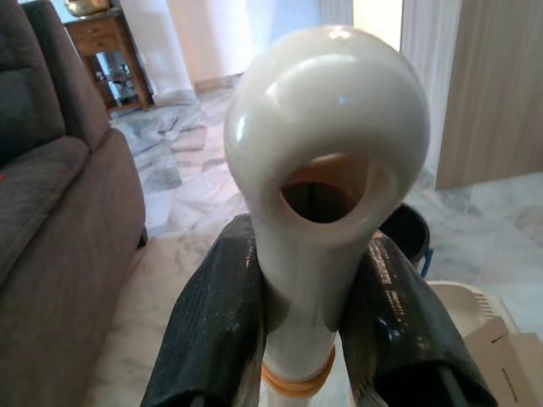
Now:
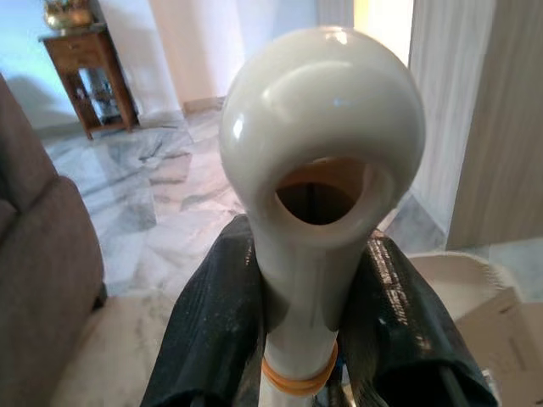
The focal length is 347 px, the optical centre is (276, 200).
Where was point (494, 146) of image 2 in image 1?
[472, 94]
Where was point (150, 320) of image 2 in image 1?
[186, 253]
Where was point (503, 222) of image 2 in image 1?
[483, 164]
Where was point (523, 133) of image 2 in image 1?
[496, 82]
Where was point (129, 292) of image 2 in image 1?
[165, 234]
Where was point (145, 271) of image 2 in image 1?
[177, 218]
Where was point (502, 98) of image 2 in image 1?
[477, 52]
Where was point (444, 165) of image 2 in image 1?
[432, 116]
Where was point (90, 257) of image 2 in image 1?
[137, 198]
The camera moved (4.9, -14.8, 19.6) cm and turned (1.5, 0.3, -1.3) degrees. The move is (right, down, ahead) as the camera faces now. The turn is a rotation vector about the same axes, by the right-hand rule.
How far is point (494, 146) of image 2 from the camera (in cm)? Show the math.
Match in image 1: (472, 94)
Lens distortion: small
Without the rotation = (472, 94) rotated by (-1.5, -0.3, 1.3) degrees = (470, 109)
Shift in y = 109 − 146 = -37 px
Pixels from centre = 109 − 200 = -91 px
Depth = (focal length × move down − pixels from centre × move ahead) ÷ shift = (347 × (-14.8) − (-91) × 19.6) ÷ (-37) = (-5135.6 − (-1783.6)) ÷ (-37) = -3352 ÷ (-37) = 90.6 cm
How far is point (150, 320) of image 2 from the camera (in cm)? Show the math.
Match in image 1: (186, 253)
Lens distortion: small
Without the rotation = (186, 253) rotated by (-1.5, -0.3, 1.3) degrees = (182, 260)
Shift in y = 260 − 320 = -60 px
Pixels from centre = 260 − 200 = 60 px
Depth = (focal length × move down − pixels from centre × move ahead) ÷ shift = (347 × (-14.8) − 60 × 19.6) ÷ (-60) = (-5135.6 − 1176) ÷ (-60) = -6311.6 ÷ (-60) = 105.2 cm
